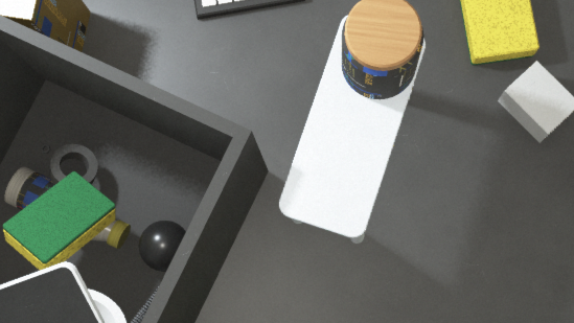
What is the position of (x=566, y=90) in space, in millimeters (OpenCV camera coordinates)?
(308, -78, 1075)

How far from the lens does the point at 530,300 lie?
1084 mm

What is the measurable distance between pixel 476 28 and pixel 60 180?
0.50m

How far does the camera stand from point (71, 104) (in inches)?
45.30

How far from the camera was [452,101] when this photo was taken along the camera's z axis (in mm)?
1130

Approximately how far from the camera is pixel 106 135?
114.1 cm

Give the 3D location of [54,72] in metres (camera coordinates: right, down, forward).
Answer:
(-0.251, -0.096, 1.059)

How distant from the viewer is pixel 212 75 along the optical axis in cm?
115.1

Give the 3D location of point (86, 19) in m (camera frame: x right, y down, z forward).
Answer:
(-0.238, -0.169, 1.160)

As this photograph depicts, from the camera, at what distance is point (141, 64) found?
3.799 ft

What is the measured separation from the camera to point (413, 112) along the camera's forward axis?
3.707 ft

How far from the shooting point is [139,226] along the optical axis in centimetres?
112.0

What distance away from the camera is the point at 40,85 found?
1.15 meters
